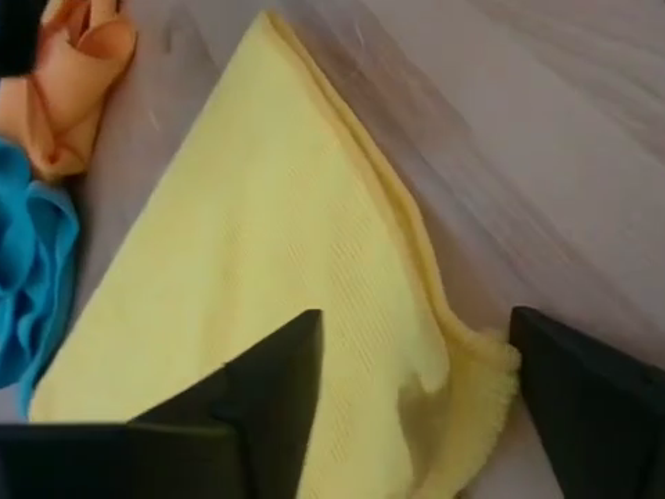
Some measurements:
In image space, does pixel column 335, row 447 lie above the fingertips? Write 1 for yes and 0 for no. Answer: 0.
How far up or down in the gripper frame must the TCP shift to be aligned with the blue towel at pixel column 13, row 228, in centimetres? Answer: Down 3.4 cm.
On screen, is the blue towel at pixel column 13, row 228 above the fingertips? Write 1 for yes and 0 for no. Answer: 1.
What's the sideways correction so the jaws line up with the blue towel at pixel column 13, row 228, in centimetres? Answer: Left 27.0 cm.
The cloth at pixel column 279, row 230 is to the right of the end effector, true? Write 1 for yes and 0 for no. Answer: 0
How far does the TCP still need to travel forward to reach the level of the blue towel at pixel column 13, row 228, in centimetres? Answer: 20.4 cm.
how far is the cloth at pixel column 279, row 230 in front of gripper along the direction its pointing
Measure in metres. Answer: 0.054 m.
